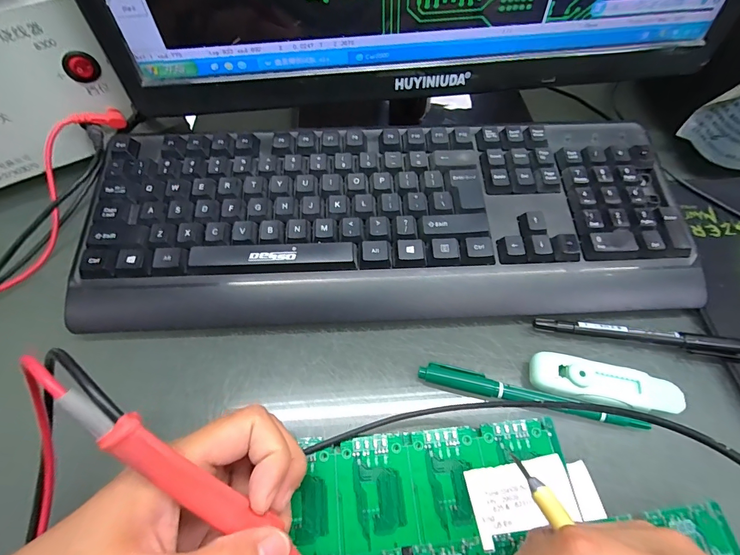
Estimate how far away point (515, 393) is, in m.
0.222
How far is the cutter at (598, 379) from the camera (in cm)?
22.9
